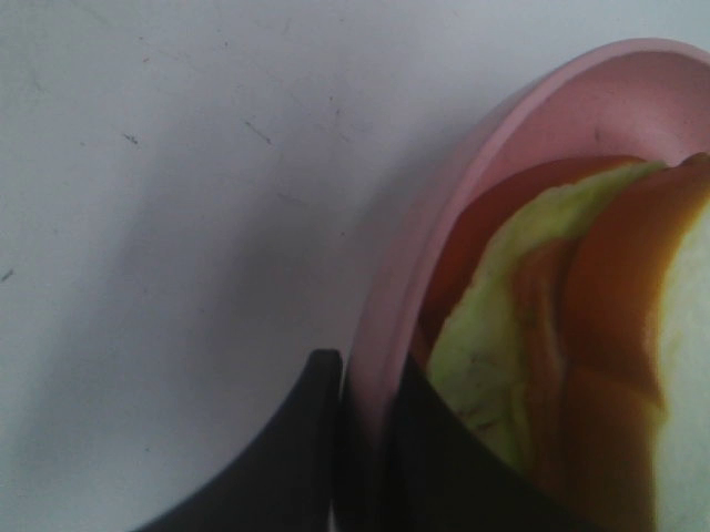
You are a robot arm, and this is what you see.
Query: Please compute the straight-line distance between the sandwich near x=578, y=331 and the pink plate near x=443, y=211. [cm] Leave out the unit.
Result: 4.5
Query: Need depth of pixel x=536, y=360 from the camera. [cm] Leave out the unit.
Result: 12.5
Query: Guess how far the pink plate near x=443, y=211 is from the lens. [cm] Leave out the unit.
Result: 10.4
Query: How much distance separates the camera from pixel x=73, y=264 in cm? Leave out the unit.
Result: 17.6
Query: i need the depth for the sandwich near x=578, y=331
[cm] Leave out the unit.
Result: 12.2
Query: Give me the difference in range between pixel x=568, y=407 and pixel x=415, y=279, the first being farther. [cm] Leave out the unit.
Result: 2.3
